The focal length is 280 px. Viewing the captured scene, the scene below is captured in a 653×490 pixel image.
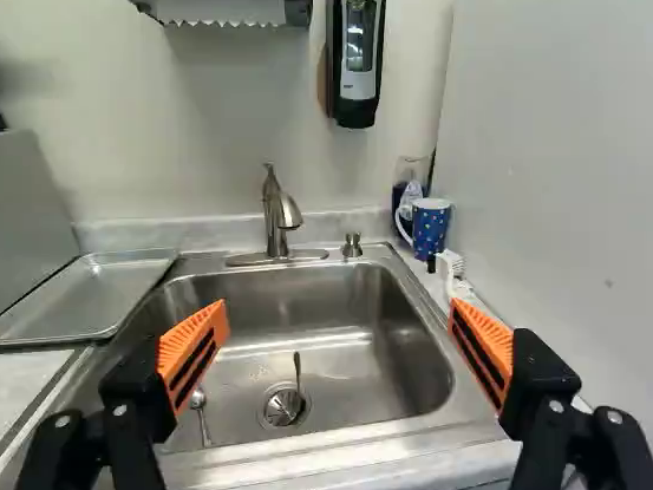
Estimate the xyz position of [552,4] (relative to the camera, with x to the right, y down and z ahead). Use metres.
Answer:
(0.308, -0.330, 0.362)

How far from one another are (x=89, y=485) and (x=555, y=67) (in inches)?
22.85

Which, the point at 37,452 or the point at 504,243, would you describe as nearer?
the point at 37,452

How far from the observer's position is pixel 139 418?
105 mm

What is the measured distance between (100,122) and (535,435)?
0.884m

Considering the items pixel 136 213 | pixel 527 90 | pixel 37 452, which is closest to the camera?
pixel 37 452

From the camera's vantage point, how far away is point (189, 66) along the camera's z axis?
0.631m

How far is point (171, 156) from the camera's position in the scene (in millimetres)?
705

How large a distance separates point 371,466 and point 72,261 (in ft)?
2.572

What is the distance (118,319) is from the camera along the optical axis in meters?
0.517

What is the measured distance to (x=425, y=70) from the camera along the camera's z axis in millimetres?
675

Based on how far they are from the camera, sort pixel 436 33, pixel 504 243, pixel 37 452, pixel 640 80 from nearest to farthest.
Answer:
pixel 37 452
pixel 640 80
pixel 504 243
pixel 436 33

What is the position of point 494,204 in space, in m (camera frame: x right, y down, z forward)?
(0.311, -0.074, 0.513)

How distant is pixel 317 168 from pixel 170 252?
17.22 inches

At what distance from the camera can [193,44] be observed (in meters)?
0.615

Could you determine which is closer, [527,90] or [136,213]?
[527,90]

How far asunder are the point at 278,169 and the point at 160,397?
0.686m

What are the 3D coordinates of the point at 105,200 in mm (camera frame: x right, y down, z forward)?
(-557, -113, 727)

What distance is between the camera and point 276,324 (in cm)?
72.9

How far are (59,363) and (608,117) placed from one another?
0.817 meters

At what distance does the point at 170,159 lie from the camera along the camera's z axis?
2.323ft

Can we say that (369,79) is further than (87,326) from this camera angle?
Yes

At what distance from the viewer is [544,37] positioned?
0.379 m
